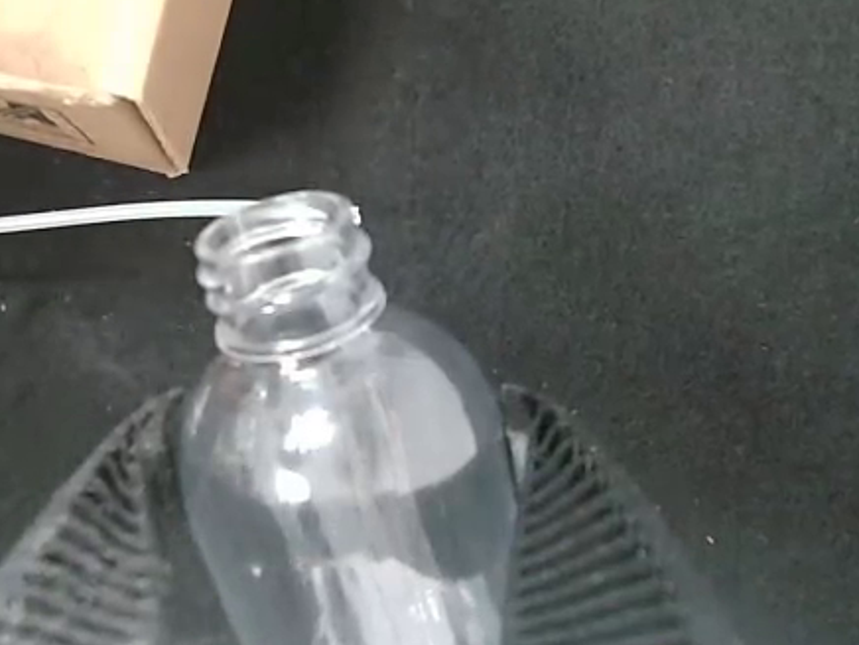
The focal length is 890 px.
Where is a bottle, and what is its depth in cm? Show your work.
Pixel: (347, 474)
Endpoints: (184, 490), (513, 490)
Size in the image = 513 - 184 = 329 px
True size: about 4.1 cm
Distance = focal length * true size / size in the image = 890 * 4.1 / 329 = 11.1 cm
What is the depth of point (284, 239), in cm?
10.4
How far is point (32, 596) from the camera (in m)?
0.086
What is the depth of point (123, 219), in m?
0.196
